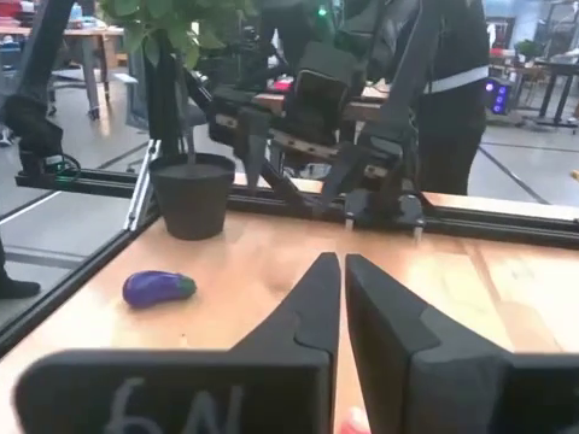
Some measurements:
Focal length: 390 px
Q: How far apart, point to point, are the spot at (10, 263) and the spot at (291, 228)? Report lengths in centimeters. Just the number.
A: 190.2
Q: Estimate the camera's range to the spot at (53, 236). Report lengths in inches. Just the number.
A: 85.8
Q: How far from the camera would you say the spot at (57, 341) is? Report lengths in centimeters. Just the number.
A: 37.3
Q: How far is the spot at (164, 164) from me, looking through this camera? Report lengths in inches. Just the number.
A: 22.7
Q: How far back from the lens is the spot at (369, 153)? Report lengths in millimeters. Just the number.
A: 356
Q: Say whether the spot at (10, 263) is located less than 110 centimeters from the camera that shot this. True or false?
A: False.
